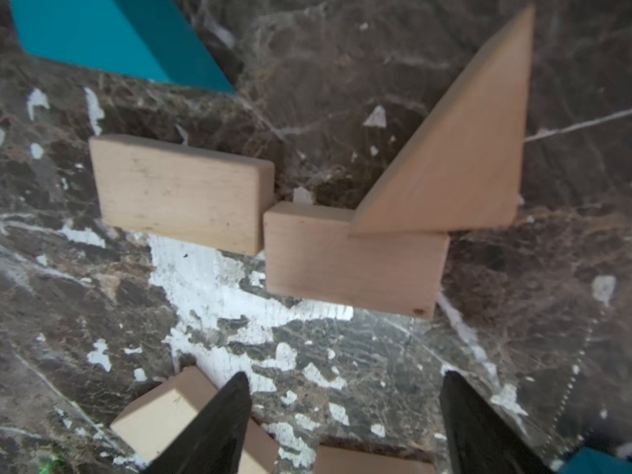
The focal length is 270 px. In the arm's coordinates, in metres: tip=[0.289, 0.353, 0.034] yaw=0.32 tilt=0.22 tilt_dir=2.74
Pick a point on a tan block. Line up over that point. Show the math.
Tan block: at (191, 195)
Where the gripper would land: (355, 339)
Error right in the image ≈ -0.054 m
Error up in the image ≈ 0.061 m
Image right, in the arm's axes = (cos(yaw), sin(yaw)) = (cos(0.32), sin(0.32)) = (0.949, 0.315)
Image up, in the arm's axes = (-sin(yaw), cos(yaw)) = (-0.315, 0.949)
Move = error right · image right + error up · image up = -0.054 · (0.949, 0.315) + 0.061 · (-0.315, 0.949) = (-0.070, 0.041) m
Goal = tip + move = (0.289, 0.353) + (-0.070, 0.041) = (0.219, 0.394) m
Length of the move = √((-0.070)² + 0.041²) = 0.081 m
Lined up already (within 0.02 m)? 0.081 ≥ 0.02, so no
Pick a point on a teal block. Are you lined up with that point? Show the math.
Teal block: at (130, 35)
Where the gripper would land: (355, 339)
Error right in the image ≈ -0.050 m
Error up in the image ≈ 0.099 m
Image right, in the arm's axes = (cos(yaw), sin(yaw)) = (cos(0.32), sin(0.32)) = (0.949, 0.315)
Image up, in the arm's axes = (-sin(yaw), cos(yaw)) = (-0.315, 0.949)
Move = error right · image right + error up · image up = -0.050 · (0.949, 0.315) + 0.099 · (-0.315, 0.949) = (-0.079, 0.078) m
Goal = tip + move = (0.289, 0.353) + (-0.079, 0.078) = (0.210, 0.431) m
Length of the move = √((-0.079)² + 0.078²) = 0.111 m
Lined up (within 0.02 m)? 0.111 ≥ 0.02, so no
